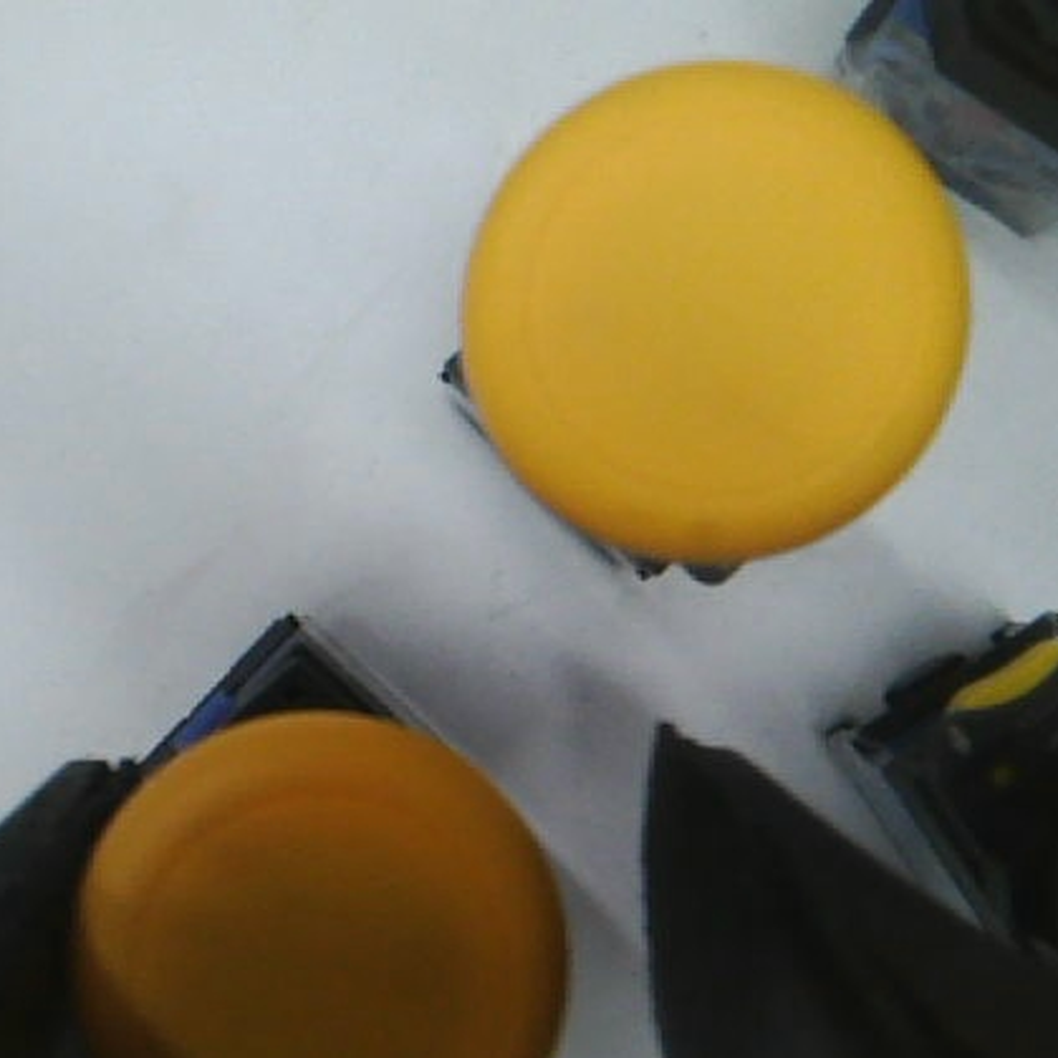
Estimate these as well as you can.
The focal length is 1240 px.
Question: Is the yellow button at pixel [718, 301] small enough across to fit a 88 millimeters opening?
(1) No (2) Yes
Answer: (2) Yes

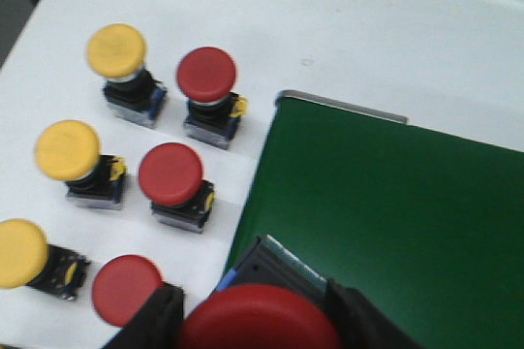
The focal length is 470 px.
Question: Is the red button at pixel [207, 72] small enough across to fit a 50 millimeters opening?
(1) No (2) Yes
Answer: (2) Yes

